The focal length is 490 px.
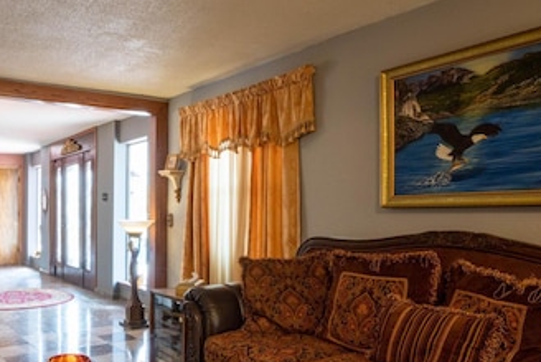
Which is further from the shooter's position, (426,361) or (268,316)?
(268,316)

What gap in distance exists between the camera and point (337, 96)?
365cm

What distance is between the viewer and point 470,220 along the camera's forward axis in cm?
296

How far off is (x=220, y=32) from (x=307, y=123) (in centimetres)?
89

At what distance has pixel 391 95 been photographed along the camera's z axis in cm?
333

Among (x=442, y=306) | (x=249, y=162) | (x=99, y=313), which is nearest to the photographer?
(x=442, y=306)

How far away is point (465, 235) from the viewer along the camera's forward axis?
288cm

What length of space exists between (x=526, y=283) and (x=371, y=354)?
73cm

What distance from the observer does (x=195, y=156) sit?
188 inches

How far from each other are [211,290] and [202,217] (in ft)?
5.34

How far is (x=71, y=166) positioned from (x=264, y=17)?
556 centimetres

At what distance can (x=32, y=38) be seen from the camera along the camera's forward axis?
3.33 metres

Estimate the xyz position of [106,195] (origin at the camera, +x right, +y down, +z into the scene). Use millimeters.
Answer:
(-2298, 201, 6600)

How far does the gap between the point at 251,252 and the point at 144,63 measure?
179 cm

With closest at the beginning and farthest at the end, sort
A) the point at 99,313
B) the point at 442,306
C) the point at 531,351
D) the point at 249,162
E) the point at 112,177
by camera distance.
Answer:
the point at 531,351, the point at 442,306, the point at 249,162, the point at 99,313, the point at 112,177

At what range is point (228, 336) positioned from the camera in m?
2.84

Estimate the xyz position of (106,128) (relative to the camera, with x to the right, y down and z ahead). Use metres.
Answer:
(-2.33, -0.75, 6.74)

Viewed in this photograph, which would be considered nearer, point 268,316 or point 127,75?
point 268,316

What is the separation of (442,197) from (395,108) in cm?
63

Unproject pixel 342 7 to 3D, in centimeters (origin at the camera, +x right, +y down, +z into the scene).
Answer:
(39, -102, 319)

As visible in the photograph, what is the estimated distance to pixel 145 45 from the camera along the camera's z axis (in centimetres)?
363

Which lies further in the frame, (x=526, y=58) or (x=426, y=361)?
(x=526, y=58)

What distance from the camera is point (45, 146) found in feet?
28.8
